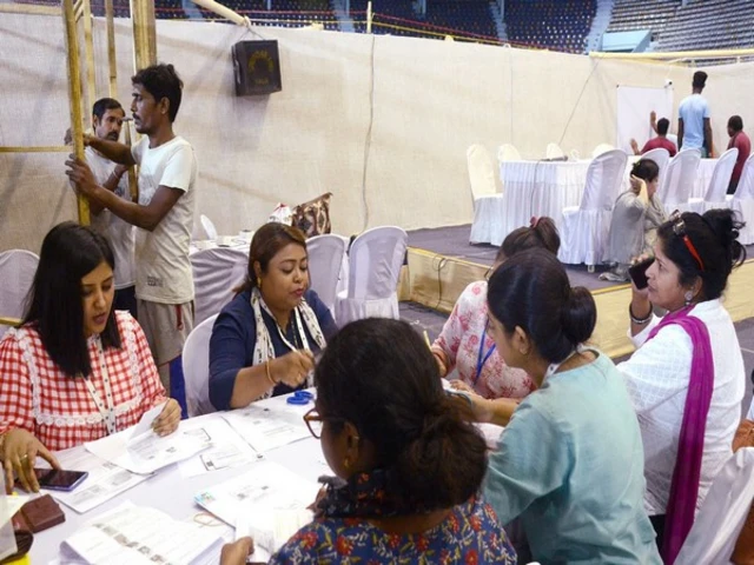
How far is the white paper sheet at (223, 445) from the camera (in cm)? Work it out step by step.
Edges: (182, 462), (255, 461)
Physical size ≈ 17.8 cm
Apparent size = sqrt((255 - 182)^2 + (462 - 461)^2) = 73 px
Focal length ≈ 690 px
Distance = focal length * physical size / apparent size = 690 * 17.8 / 73 = 168.2 cm
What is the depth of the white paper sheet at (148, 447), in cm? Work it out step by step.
Edges: (89, 452), (211, 438)
Physical size ≈ 29.3 cm
Apparent size = sqrt((211 - 89)^2 + (452 - 438)^2) = 123 px
Distance = focal length * physical size / apparent size = 690 * 29.3 / 123 = 164.4 cm
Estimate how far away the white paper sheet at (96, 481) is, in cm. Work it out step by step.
Edges: (59, 454), (134, 486)
Physical size ≈ 18.0 cm
Apparent size = sqrt((134 - 59)^2 + (486 - 454)^2) = 82 px
Distance = focal length * physical size / apparent size = 690 * 18.0 / 82 = 151.5 cm
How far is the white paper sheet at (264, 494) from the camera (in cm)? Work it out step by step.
Edges: (205, 511), (313, 481)
Physical size ≈ 23.8 cm
Apparent size = sqrt((313 - 205)^2 + (511 - 481)^2) = 112 px
Distance = focal length * physical size / apparent size = 690 * 23.8 / 112 = 146.6 cm
